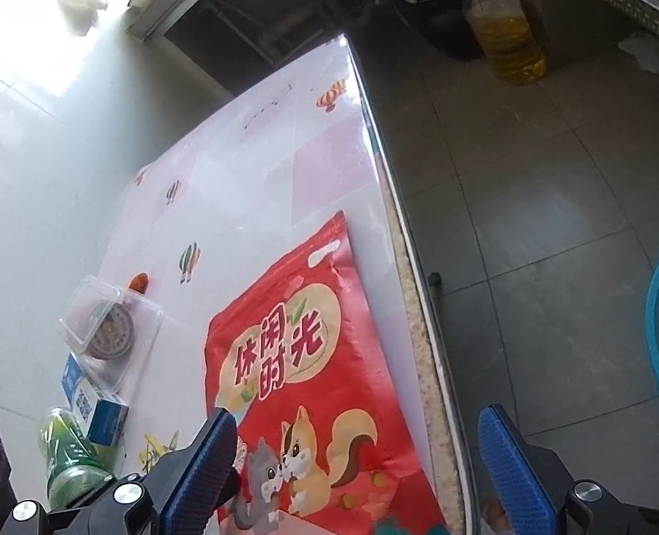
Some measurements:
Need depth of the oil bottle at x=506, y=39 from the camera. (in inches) 31.4 in
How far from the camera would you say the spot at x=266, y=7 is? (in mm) 1302 mm
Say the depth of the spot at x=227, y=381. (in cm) 25.3 cm
